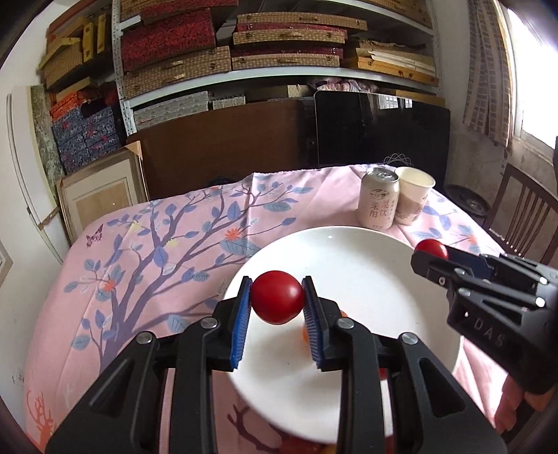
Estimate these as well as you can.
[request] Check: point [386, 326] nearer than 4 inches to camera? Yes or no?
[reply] No
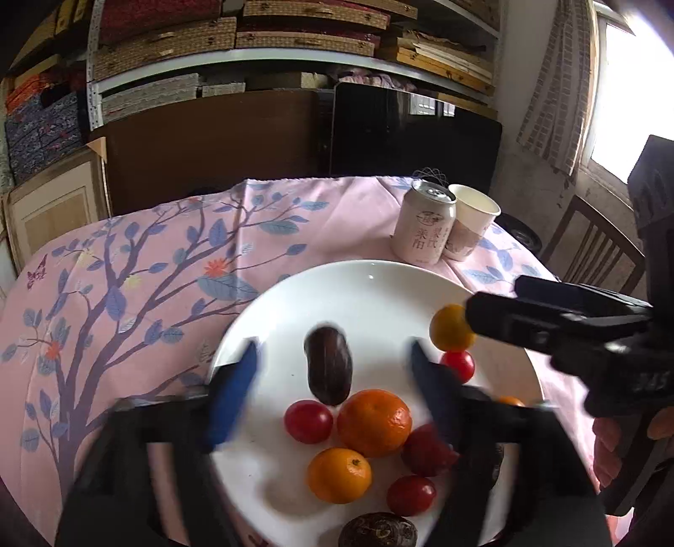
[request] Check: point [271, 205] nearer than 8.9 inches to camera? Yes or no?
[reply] No
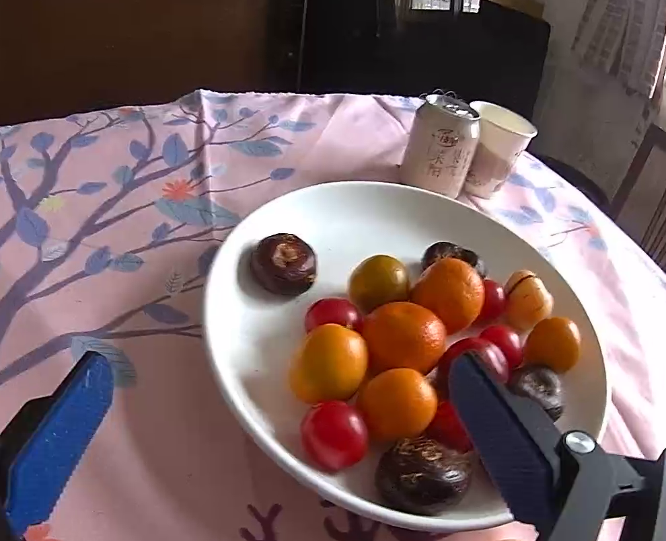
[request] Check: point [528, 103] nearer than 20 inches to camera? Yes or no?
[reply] No
